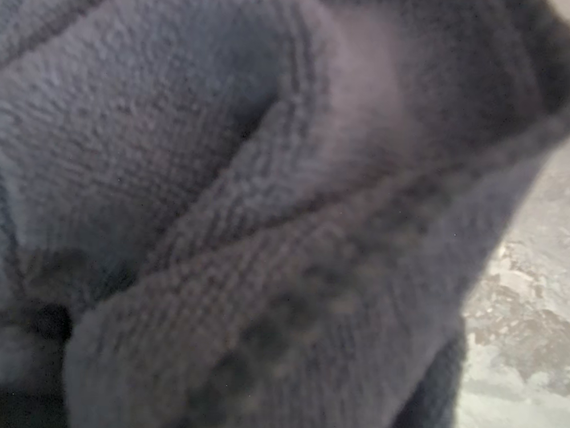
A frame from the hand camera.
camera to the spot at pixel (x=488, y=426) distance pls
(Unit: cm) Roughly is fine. 20cm, roughly.
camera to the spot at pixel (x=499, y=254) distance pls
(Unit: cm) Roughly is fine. 16cm, roughly.
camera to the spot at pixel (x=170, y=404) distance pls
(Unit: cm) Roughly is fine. 5cm, roughly.
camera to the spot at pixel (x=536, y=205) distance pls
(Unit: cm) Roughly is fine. 16cm, roughly.
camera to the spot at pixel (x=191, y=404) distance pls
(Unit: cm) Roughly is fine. 5cm, roughly.
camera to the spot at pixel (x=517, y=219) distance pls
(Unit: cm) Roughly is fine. 16cm, roughly.
